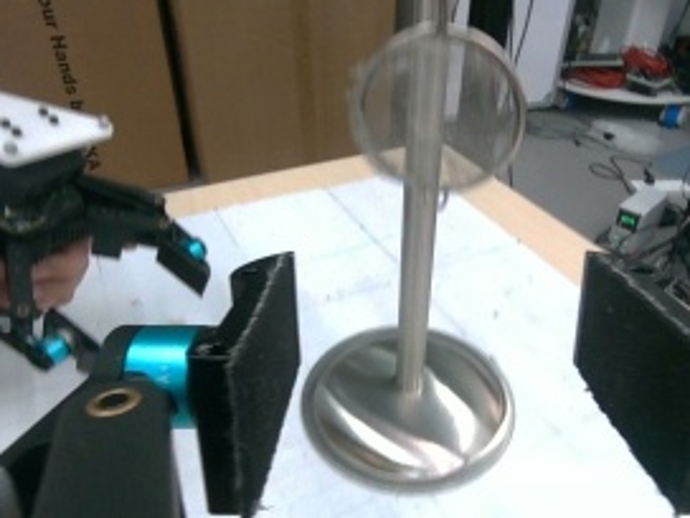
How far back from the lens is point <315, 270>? 1.7 feet
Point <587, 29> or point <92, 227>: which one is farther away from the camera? Point <587, 29>
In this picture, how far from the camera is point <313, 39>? 6.4 feet
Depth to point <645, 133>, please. 8.5 feet
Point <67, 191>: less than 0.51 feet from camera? No
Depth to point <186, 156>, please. 7.1 feet
